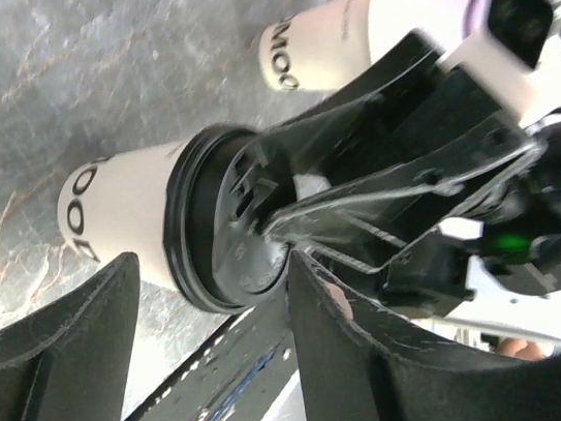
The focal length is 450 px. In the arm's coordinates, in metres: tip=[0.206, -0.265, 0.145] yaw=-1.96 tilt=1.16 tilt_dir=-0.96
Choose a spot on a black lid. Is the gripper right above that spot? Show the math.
Black lid: pixel (230, 183)
Where the gripper would land: (11, 241)
Gap right in the image ≈ 0.031 m
Gap up in the image ≈ 0.028 m
Image right, in the arm's axes = (cos(yaw), sin(yaw)) = (cos(-1.96), sin(-1.96)) = (-0.379, -0.925)
Image up, in the arm's axes = (-sin(yaw), cos(yaw)) = (0.925, -0.379)
Move = gap right × image right + gap up × image up = 0.031 × (-0.379, -0.925) + 0.028 × (0.925, -0.379) = (0.014, -0.039) m
Goal = tip + move = (0.206, -0.265) + (0.014, -0.039) = (0.220, -0.304) m
Distance to move = √(0.014² + (-0.039)²) = 0.041 m
Lined up (within 0.02 m)? 0.041 ≥ 0.02, so no
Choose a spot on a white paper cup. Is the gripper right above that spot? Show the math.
White paper cup: pixel (148, 201)
Where the gripper would land: (11, 241)
Gap right in the image ≈ 0.019 m
Gap up in the image ≈ 0.021 m
Image right, in the arm's axes = (cos(yaw), sin(yaw)) = (cos(-1.96), sin(-1.96)) = (-0.379, -0.925)
Image up, in the arm's axes = (-sin(yaw), cos(yaw)) = (0.925, -0.379)
Move = gap right × image right + gap up × image up = 0.019 × (-0.379, -0.925) + 0.021 × (0.925, -0.379) = (0.012, -0.026) m
Goal = tip + move = (0.206, -0.265) + (0.012, -0.026) = (0.218, -0.291) m
Distance to move = √(0.012² + (-0.026)²) = 0.029 m
Lined up (within 0.02 m)? 0.029 ≥ 0.02, so no
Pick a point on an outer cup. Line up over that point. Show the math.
Outer cup: pixel (315, 43)
Where the gripper would land: (11, 241)
Gap right in the image ≈ 0.227 m
Gap up in the image ≈ 0.154 m
Image right, in the arm's axes = (cos(yaw), sin(yaw)) = (cos(-1.96), sin(-1.96)) = (-0.379, -0.925)
Image up, in the arm's axes = (-sin(yaw), cos(yaw)) = (0.925, -0.379)
Move = gap right × image right + gap up × image up = 0.227 × (-0.379, -0.925) + 0.154 × (0.925, -0.379) = (0.056, -0.268) m
Goal = tip + move = (0.206, -0.265) + (0.056, -0.268) = (0.262, -0.533) m
Distance to move = √(0.056² + (-0.268)²) = 0.274 m
Lined up already (within 0.02 m)? 0.274 ≥ 0.02, so no
